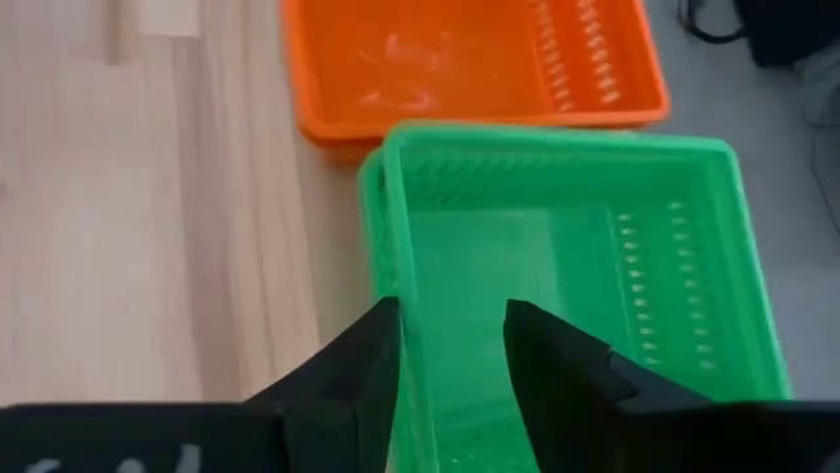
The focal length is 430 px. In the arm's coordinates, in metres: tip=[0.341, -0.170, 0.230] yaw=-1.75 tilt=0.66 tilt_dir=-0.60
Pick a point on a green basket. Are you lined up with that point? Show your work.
Green basket: pixel (565, 284)
Spot straight below the gripper: (338, 331)
Error right in the image ≈ 0.098 m
Error up in the image ≈ 0.023 m
Image right, in the arm's axes = (cos(yaw), sin(yaw)) = (cos(-1.75), sin(-1.75)) = (-0.178, -0.984)
Image up, in the arm's axes = (-sin(yaw), cos(yaw)) = (0.984, -0.178)
Move = error right × image right + error up × image up = 0.098 × (-0.178, -0.984) + 0.023 × (0.984, -0.178) = (0.005, -0.101) m
New position = tip + move = (0.341, -0.170) + (0.005, -0.101) = (0.346, -0.271) m
Distance to move = √(0.005² + (-0.101)²) = 0.101 m
Lined up (within 0.02 m)? 0.101 ≥ 0.02, so no
